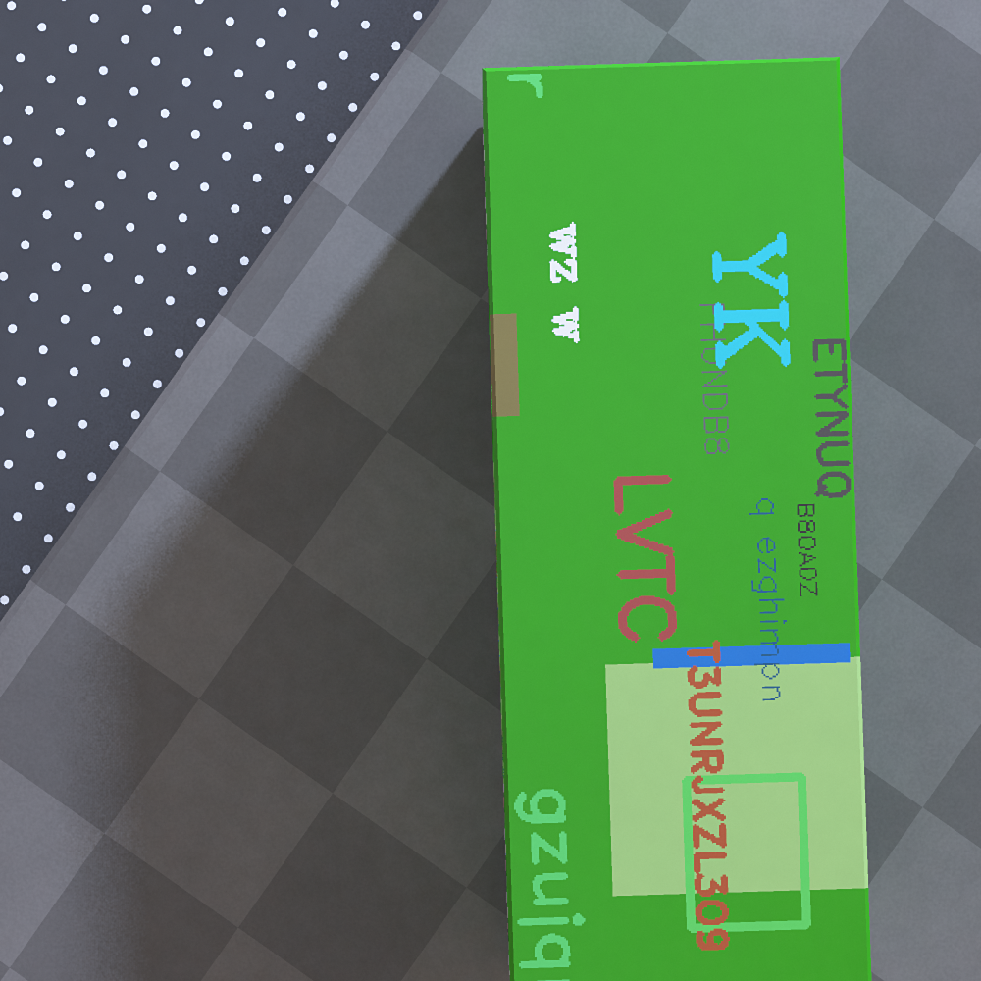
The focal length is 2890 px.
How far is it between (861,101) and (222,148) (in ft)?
2.14

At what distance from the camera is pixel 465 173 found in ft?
2.12

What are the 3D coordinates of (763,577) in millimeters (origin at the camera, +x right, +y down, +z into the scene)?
(54, 17, 575)

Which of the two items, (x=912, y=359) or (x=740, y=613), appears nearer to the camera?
(x=740, y=613)

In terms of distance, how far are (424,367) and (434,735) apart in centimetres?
8.2

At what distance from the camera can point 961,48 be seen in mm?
648

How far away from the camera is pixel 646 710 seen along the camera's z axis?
1.883 feet

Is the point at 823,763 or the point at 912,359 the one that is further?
the point at 912,359

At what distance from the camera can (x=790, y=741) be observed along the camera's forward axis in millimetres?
574

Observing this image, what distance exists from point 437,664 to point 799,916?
112 mm

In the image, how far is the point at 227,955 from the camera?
2.106ft

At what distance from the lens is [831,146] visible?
0.58 meters

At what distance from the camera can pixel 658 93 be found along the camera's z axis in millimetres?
578

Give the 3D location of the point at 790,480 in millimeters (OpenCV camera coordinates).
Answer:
(60, -2, 575)

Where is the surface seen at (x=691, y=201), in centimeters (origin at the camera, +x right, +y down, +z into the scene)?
(4.0, -5.8, 57.7)

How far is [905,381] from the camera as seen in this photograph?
2.119 ft

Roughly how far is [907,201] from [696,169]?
3.44 inches

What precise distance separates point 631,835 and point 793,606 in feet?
0.18

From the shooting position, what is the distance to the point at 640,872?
1.880 feet

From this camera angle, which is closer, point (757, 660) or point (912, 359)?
point (757, 660)

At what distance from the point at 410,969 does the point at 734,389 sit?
0.516 feet
